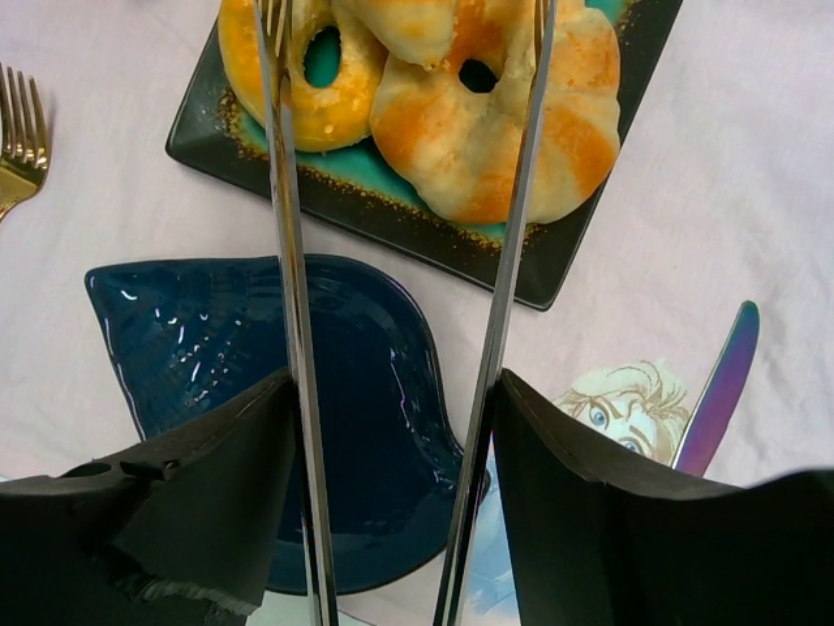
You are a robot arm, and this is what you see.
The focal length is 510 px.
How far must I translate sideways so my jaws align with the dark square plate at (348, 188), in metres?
left 0.029m
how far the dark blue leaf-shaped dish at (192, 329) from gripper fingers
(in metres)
roughly 0.144m
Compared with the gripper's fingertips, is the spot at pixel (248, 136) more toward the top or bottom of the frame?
top
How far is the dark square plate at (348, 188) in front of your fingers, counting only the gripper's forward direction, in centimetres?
roughly 13.0cm
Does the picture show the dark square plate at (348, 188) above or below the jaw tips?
above
